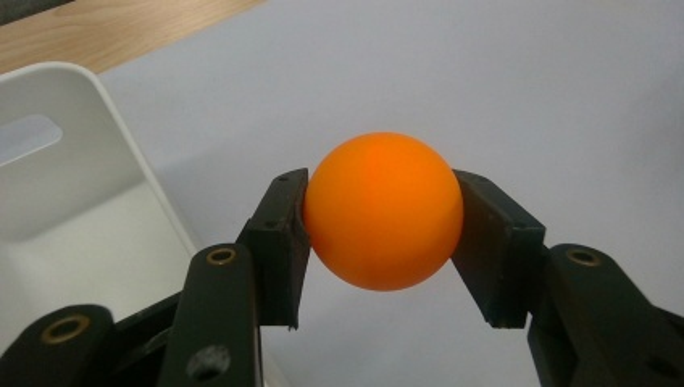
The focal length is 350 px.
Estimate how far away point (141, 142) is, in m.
0.24
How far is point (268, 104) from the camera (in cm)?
26.8
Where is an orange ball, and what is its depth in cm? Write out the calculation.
Pixel: (383, 200)
Edges: (304, 211), (462, 211)
Size in the image = 462 - 304 = 158 px
True size ≈ 4.1 cm
Depth = focal length × true size / size in the image = 350 × 4.1 / 158 = 9.1 cm
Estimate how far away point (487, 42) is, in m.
0.32
